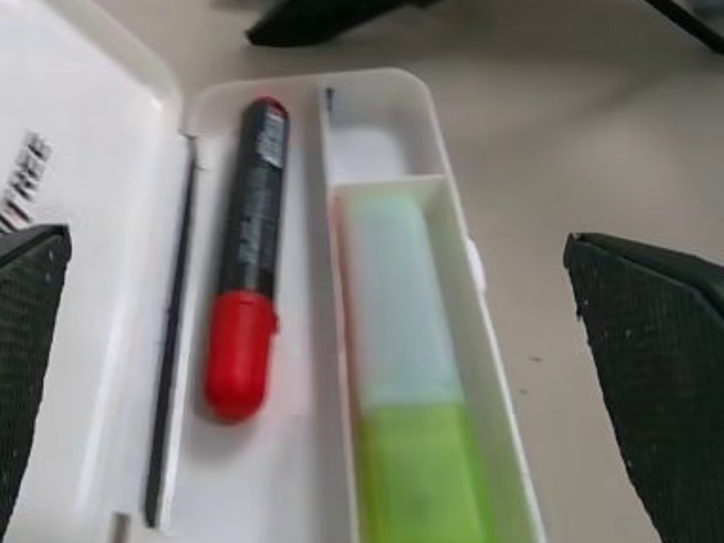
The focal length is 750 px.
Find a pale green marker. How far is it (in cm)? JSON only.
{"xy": [428, 523], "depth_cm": 16.2}
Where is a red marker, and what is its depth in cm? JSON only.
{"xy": [242, 316], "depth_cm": 20.6}
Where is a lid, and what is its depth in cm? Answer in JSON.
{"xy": [8, 108], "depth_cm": 21.5}
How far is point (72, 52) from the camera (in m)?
0.257
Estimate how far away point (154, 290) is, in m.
0.222
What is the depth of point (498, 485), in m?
0.175
